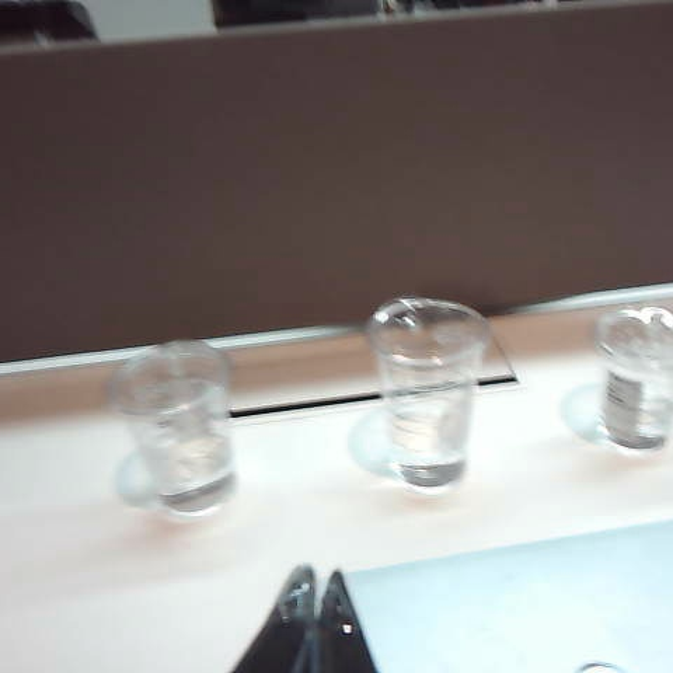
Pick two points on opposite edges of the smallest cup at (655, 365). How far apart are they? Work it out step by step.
True size ≈ 12.2 cm
Edges: (652, 307), (660, 445)
Size in the image = √((660 − 652)² + (445 − 307)²) = 138 px
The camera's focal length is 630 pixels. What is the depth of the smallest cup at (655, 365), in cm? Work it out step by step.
Distance = focal length × true size ÷ size in the image = 630 × 12.2 ÷ 138 = 55.7 cm
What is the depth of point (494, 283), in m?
0.754
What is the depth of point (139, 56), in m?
0.574
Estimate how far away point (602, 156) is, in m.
0.680
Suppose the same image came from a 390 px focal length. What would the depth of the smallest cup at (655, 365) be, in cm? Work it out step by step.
Distance = focal length × true size ÷ size in the image = 390 × 12.2 ÷ 138 = 34.5 cm
